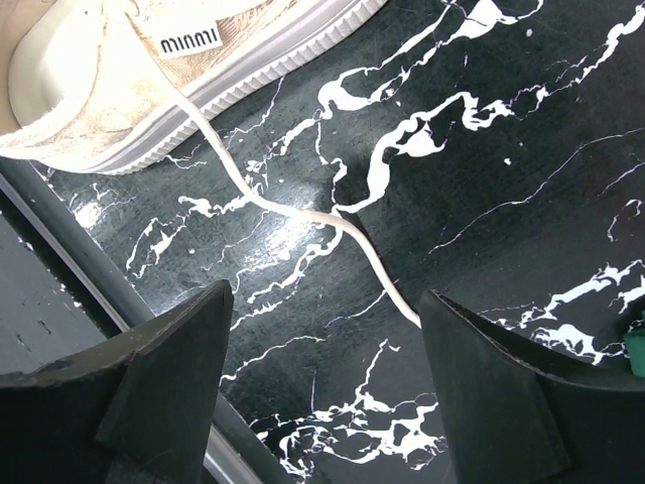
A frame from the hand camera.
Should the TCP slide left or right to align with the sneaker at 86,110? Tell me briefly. To bring the tool in line with the sneaker at 86,110, nudge it left.
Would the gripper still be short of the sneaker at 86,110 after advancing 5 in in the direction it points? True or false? false
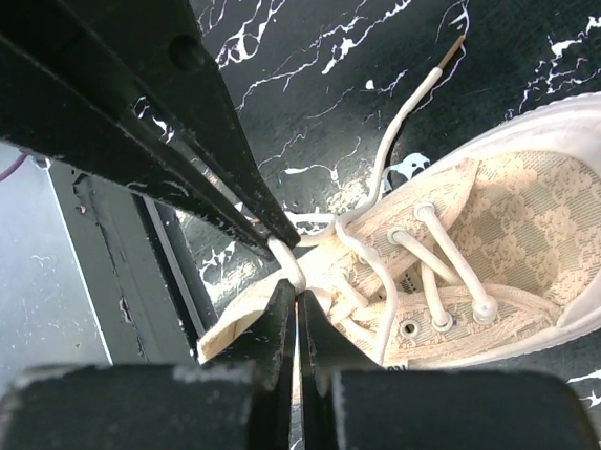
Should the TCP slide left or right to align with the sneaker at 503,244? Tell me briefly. To bring the tool in line with the sneaker at 503,244, nudge it right.
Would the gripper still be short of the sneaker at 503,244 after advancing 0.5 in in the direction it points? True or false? true
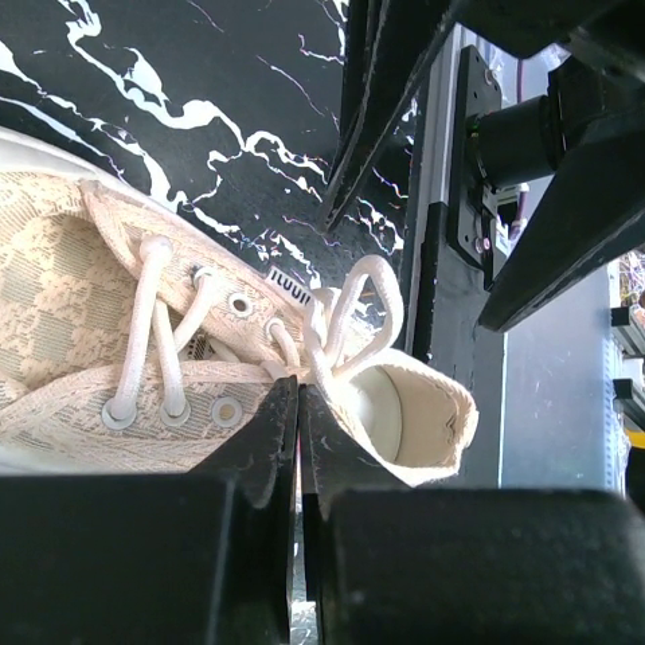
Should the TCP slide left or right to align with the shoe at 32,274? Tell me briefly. To bring the tool in line with the shoe at 32,274, nudge it left.
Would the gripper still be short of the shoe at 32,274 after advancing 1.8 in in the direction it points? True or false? false
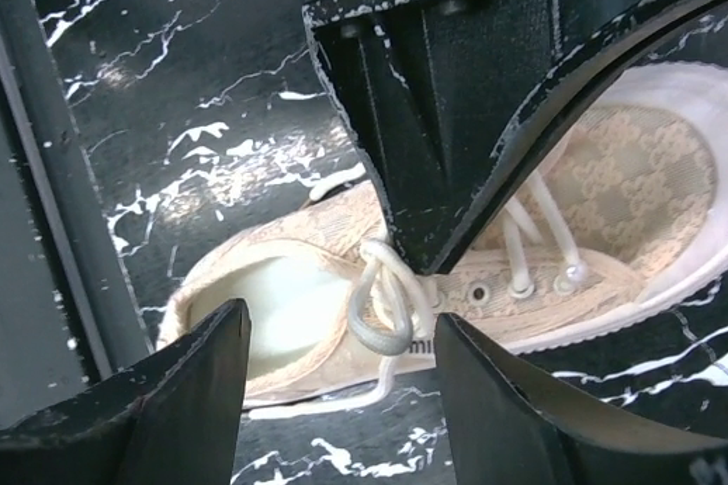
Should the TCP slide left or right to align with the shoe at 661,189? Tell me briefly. To bring the tool in line with the shoe at 661,189, nudge it right.
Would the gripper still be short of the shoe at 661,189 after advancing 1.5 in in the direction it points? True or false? true
